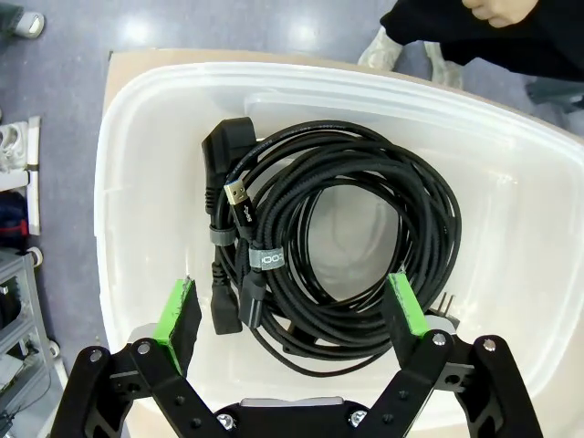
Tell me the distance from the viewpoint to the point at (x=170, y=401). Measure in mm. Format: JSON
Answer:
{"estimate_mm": 76}
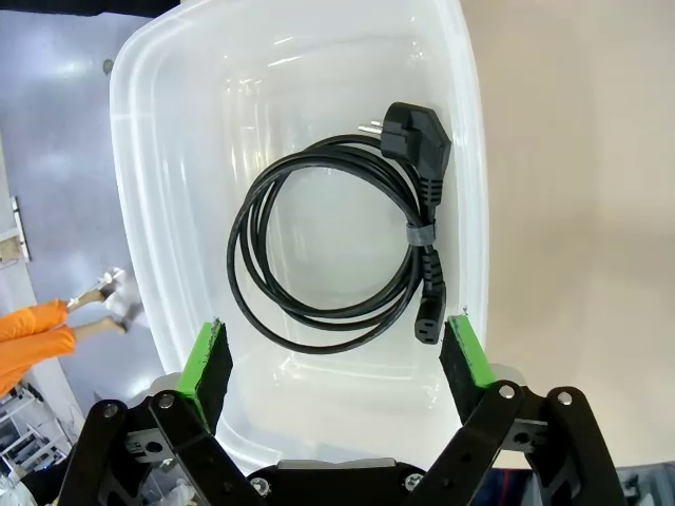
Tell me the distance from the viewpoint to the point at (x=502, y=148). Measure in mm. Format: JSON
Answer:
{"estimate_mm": 240}
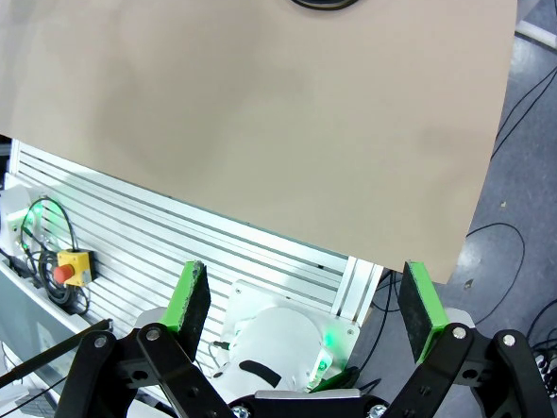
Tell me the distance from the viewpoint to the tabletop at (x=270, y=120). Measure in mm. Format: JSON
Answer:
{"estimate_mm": 408}
